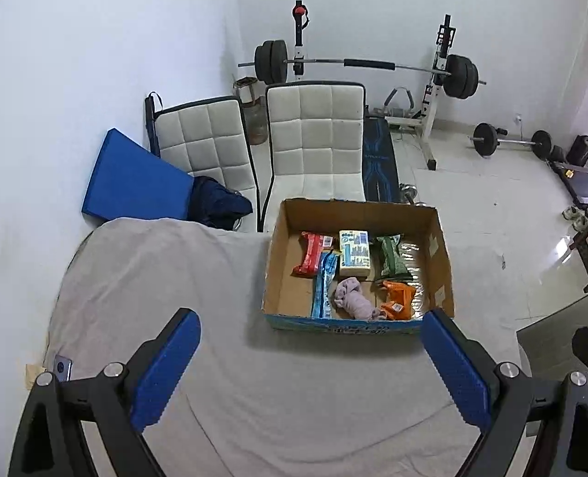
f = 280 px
nearest to cam (the grey cloth seen at (x=307, y=398)|point (x=422, y=250)) = grey cloth seen at (x=307, y=398)
far object the orange packet seen at (x=396, y=300) vs the red packet seen at (x=313, y=254) = red packet
camera depth of point (x=271, y=332) (centimetres) = 51.5
the barbell rack seen at (x=369, y=64)–the rolled lilac cloth seen at (x=355, y=298) distance (centimetres) = 153.2
distance from the long blue packet seen at (x=323, y=284) to the red packet seen at (x=313, y=254) (centimetres) = 6.9
real distance the green packet seen at (x=390, y=258) to the orange packet seen at (x=396, y=300) (centimetres) = 8.2
